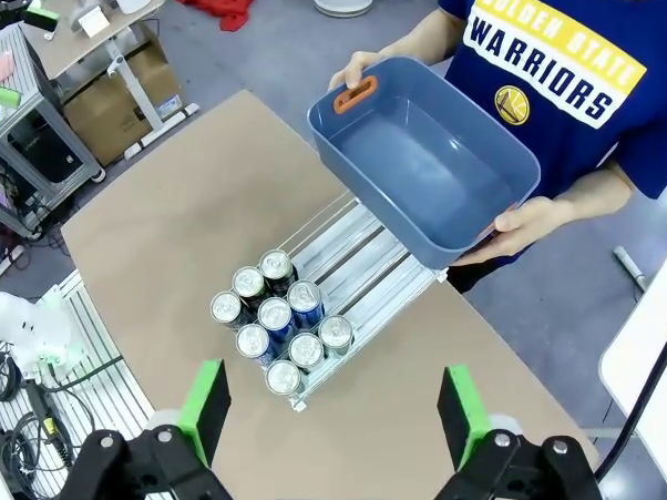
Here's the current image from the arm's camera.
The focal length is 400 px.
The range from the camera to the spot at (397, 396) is 679 mm.
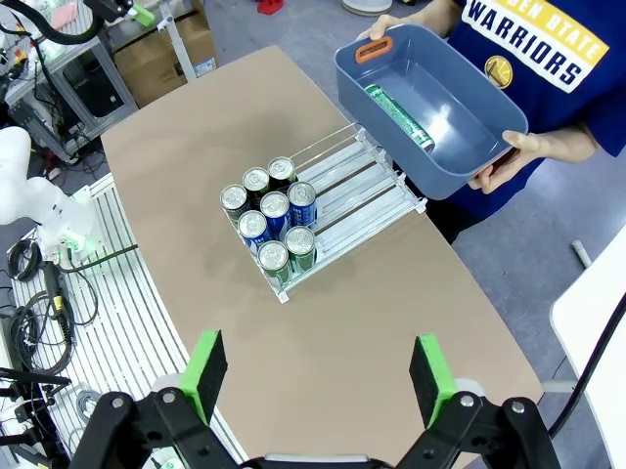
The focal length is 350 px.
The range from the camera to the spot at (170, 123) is 866 mm.
